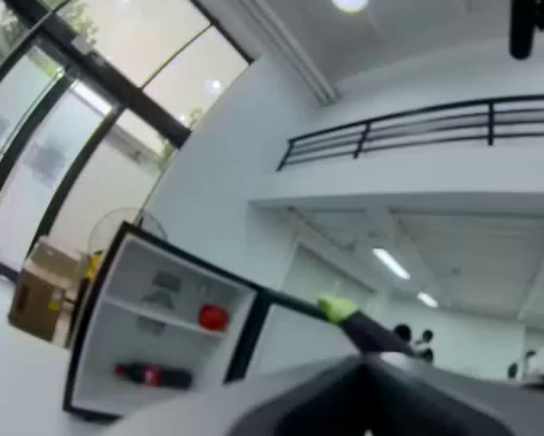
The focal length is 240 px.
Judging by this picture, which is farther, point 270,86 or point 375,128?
point 270,86

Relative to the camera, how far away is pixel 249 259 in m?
3.754

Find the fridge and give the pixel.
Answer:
[108, 325]

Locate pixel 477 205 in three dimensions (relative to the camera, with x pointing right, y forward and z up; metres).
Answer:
(1.594, 1.468, 0.126)

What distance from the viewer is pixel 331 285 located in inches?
186.20

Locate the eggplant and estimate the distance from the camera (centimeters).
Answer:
[367, 328], 17.6 centimeters

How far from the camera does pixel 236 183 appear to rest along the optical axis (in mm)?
3702

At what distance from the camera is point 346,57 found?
13.432 ft

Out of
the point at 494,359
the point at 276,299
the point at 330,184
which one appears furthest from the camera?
the point at 494,359

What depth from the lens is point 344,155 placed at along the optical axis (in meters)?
2.968

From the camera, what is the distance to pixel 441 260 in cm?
307.4

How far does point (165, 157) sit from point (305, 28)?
10.504 feet

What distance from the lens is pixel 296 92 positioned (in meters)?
4.292

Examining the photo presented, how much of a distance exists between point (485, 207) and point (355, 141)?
6.058ft

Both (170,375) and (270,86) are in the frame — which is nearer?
(170,375)

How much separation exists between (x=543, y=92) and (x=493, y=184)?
63.42 inches

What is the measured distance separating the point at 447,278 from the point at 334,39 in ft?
16.125

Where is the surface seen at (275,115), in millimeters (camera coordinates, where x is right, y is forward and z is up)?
(-7, 4066, 1718)

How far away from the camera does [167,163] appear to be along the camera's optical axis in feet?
11.372
